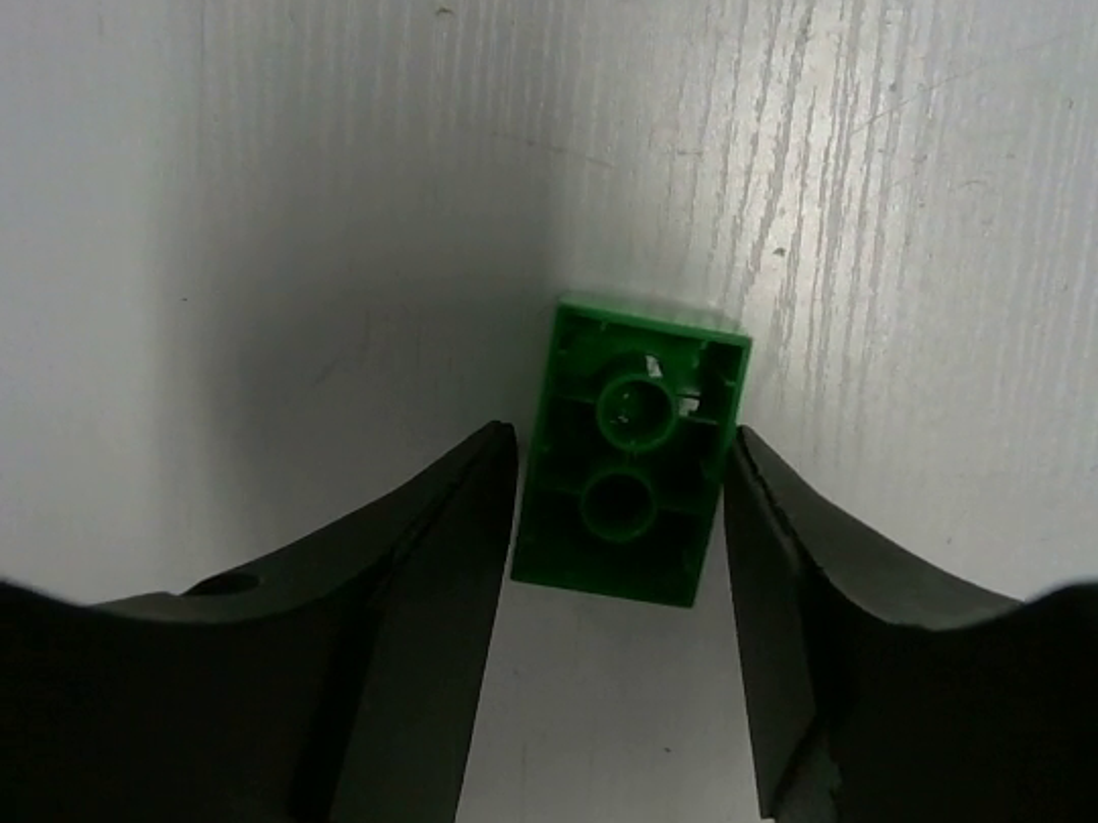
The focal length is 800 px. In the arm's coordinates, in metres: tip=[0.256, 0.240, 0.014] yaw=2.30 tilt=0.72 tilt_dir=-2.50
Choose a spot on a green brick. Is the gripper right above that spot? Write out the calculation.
Green brick: at (629, 423)
Going straight down, the gripper lands at: (617, 442)
Error right in the image ≈ 0.002 m
Error up in the image ≈ 0.008 m
Image right, in the arm's axes = (cos(yaw), sin(yaw)) = (cos(2.30), sin(2.30)) = (-0.666, 0.746)
Image up, in the arm's axes = (-sin(yaw), cos(yaw)) = (-0.746, -0.666)
Move = error right * image right + error up * image up = 0.002 * (-0.666, 0.746) + 0.008 * (-0.746, -0.666) = (-0.007, -0.004) m
Target = tip + move = (0.256, 0.240) + (-0.007, -0.004) = (0.249, 0.236) m
Length of the move = sqrt((-0.007)^2 + (-0.004)^2) = 0.008 m
Lined up (within 0.02 m)? 0.008 < 0.02, so yes
